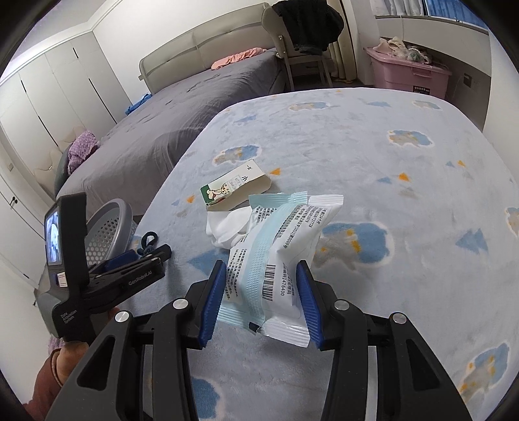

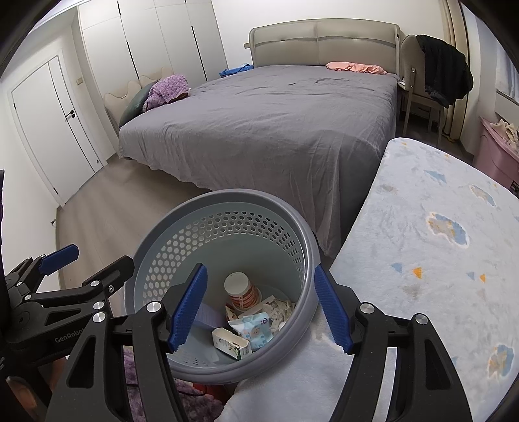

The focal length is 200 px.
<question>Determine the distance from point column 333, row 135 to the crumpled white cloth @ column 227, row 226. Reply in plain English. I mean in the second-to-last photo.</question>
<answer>Close to 224 millimeters.</answer>
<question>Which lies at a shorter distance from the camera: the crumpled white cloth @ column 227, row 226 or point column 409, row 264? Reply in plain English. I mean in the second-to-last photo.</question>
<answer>Point column 409, row 264 is in front.</answer>
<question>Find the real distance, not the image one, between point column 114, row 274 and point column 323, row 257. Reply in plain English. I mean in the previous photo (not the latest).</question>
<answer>Around 193 millimeters, point to point.</answer>
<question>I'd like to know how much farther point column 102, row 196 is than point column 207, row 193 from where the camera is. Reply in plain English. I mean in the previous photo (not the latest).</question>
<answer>About 469 millimeters.</answer>
